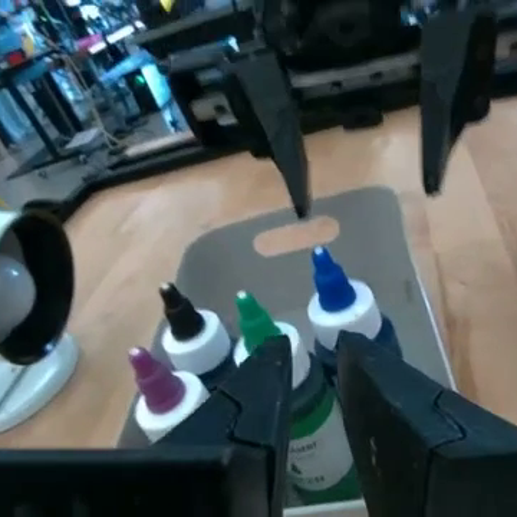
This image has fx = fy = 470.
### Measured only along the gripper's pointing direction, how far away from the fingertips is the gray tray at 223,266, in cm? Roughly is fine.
approx. 21cm

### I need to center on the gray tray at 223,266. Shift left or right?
left

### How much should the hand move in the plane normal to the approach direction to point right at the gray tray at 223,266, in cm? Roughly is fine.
4cm to the left, 6cm down

